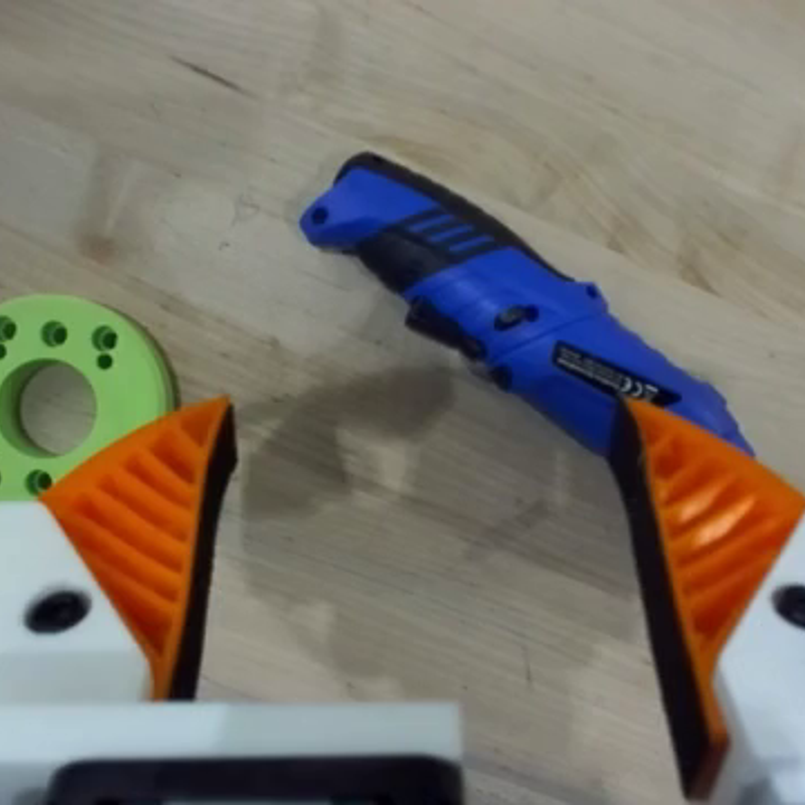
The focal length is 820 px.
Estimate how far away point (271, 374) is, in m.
0.337
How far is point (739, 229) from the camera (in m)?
0.353
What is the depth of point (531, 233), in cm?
34.6
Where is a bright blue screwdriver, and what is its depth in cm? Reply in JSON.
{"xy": [528, 336], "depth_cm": 30.6}
